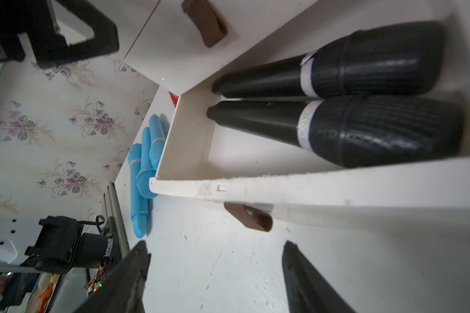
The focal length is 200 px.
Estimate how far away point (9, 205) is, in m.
0.58
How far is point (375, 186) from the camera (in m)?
0.07
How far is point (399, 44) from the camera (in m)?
0.10
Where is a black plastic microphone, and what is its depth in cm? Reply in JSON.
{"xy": [377, 129], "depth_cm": 10.1}
